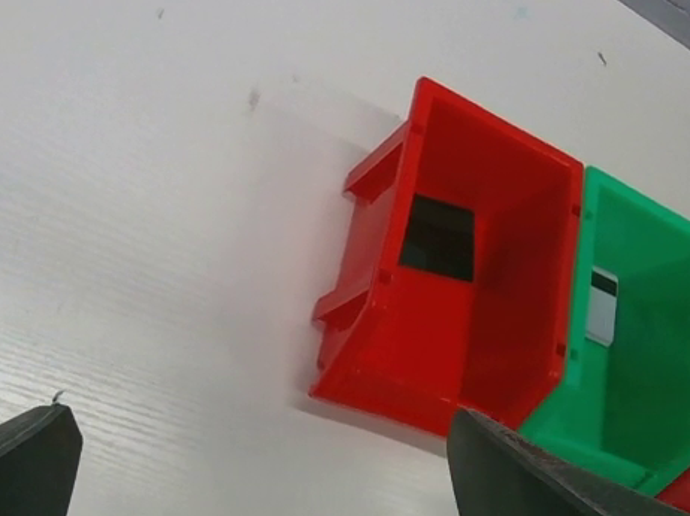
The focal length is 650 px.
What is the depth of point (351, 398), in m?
0.35
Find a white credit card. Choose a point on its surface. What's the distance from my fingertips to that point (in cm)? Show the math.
Where the fingertips would meet: at (260, 419), depth ≈ 14.9 cm
White credit card: at (608, 284), depth ≈ 47.1 cm
Ahead = object depth − fingertip depth = 47.1 − 14.9 = 32.2 cm
Right of the fingertips ≈ 24.4 cm
Down from the fingertips ≈ -6.3 cm
Distance = √(ahead² + right² + down²) = √(32.2² + 24.4² + (-6.3)²) = 40.9 cm
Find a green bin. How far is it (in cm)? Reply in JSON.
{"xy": [626, 422], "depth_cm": 43.5}
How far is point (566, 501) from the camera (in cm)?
8.8
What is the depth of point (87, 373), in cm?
33.0
